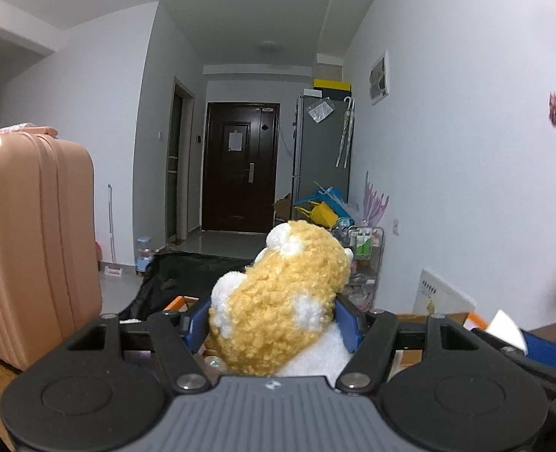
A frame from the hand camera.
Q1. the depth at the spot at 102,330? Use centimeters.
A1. The camera is separated from the spot at 102,330 by 8.0 centimeters.

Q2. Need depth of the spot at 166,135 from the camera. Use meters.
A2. The distance between the lens and the spot at 166,135 is 2.856 meters.

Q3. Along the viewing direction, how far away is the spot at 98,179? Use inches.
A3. Relative to the camera, the spot at 98,179 sits at a depth of 86.1 inches.

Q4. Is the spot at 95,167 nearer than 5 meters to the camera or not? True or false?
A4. True.

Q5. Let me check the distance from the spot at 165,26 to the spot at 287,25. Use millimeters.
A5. The Euclidean distance from the spot at 165,26 to the spot at 287,25 measures 1336 millimeters.

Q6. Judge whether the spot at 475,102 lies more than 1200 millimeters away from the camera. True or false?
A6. False.

